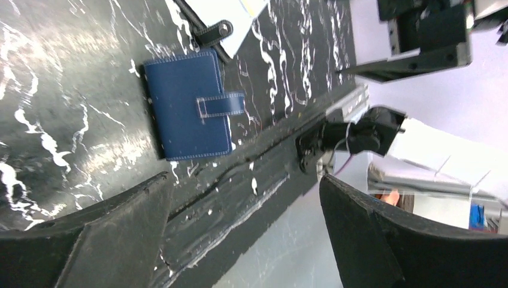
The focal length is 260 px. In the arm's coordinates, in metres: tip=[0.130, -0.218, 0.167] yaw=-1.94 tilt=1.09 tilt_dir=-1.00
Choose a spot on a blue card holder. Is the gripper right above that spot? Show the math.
Blue card holder: at (193, 104)
Spot straight below the gripper: (126, 155)
Offset right in the picture ≈ 0.050 m
Offset up in the picture ≈ 0.051 m
Picture right, in the arm's axes = (cos(yaw), sin(yaw)) = (cos(-1.94), sin(-1.94)) = (-0.361, -0.933)
Picture up, in the arm's axes = (-sin(yaw), cos(yaw)) = (0.933, -0.361)
Move = offset right × picture right + offset up × picture up = 0.050 × (-0.361, -0.933) + 0.051 × (0.933, -0.361) = (0.030, -0.065) m
New position = tip + move = (0.130, -0.218) + (0.030, -0.065) = (0.160, -0.283) m
Length of the move = √(0.030² + (-0.065)²) = 0.072 m
Lined up (within 0.02 m)? 0.072 ≥ 0.02, so no
